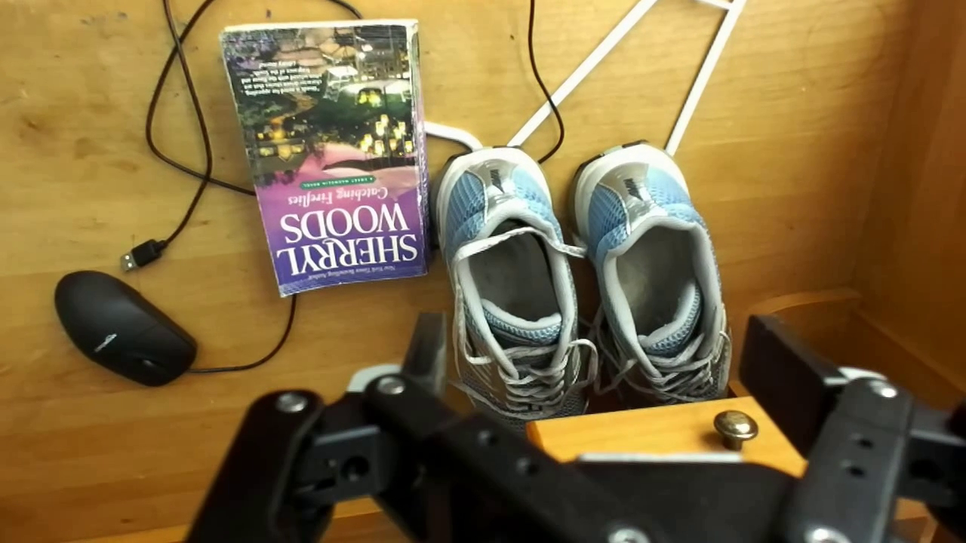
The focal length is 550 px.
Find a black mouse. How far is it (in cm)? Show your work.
Pixel: (122, 332)
Opposite edges: (93, 360), (144, 299)
Size in the image = √((144 − 93)² + (360 − 299)²) = 80 px
Actual size ≈ 5.7 cm
Depth = focal length × actual size / size in the image = 550 × 5.7 / 80 = 39.2 cm
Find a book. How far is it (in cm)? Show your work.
Pixel: (323, 76)
Opposite edges: (248, 161), (425, 149)
Size in the image = √((425 − 248)² + (161 − 149)²) = 177 px
Actual size ≈ 10.9 cm
Depth = focal length × actual size / size in the image = 550 × 10.9 / 177 = 33.9 cm
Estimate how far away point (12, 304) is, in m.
0.42
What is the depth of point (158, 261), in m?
0.41
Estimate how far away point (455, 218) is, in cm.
35.0
